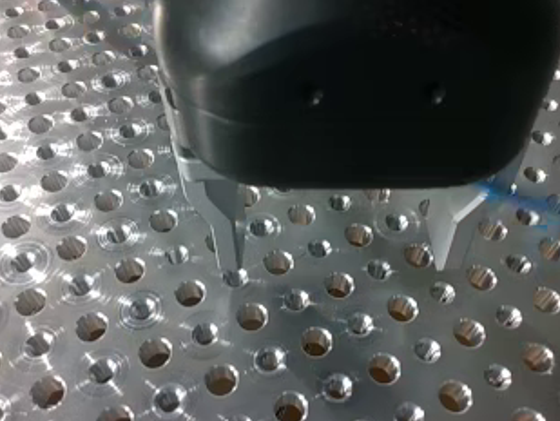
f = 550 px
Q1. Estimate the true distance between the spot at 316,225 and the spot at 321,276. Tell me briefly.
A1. Roughly 19 mm.

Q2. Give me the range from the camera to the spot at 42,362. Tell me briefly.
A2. 151 mm from the camera.

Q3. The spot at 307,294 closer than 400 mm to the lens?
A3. yep

